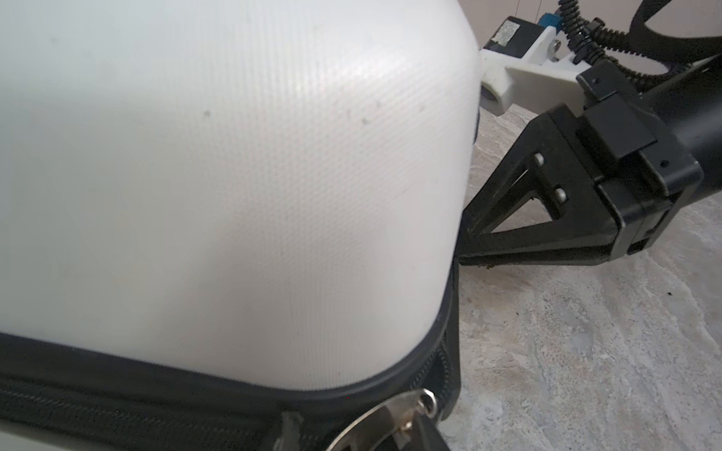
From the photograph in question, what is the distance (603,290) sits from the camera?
285mm

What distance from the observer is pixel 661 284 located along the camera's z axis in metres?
0.295

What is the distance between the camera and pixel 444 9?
7.6 cm

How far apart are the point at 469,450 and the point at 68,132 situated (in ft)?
0.716

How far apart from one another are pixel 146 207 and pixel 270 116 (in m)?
0.033

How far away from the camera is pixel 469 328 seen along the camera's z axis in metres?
0.256

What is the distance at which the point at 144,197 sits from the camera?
2.83 inches

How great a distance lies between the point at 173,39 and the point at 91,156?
27 mm

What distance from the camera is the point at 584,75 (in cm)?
16.3

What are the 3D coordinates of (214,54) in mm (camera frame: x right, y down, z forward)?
(-27, -29, 64)

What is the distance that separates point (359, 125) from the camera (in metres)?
0.065

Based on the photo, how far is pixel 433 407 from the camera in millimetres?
114

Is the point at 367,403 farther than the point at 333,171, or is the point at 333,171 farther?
the point at 367,403

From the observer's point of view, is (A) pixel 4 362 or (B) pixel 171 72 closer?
(B) pixel 171 72

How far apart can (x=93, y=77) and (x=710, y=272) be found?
42.8cm

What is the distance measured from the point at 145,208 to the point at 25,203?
0.028 m

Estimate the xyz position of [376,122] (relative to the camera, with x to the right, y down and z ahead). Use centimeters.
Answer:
(0.3, -1.8, 6.6)

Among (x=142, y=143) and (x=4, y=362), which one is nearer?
(x=142, y=143)

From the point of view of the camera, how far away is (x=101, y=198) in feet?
0.240

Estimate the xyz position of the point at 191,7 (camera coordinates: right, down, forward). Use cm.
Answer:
(-3.2, -3.9, 6.8)

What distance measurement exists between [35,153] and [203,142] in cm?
3.7
